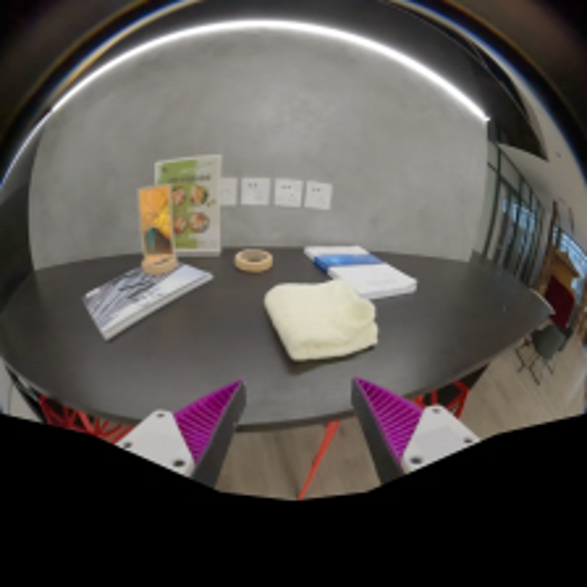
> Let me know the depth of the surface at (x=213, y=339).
That's 36.3 centimetres.
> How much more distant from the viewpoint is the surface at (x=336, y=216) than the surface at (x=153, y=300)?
33.9 centimetres farther.
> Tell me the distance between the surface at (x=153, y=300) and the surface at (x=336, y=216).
Estimated: 62.6 centimetres.
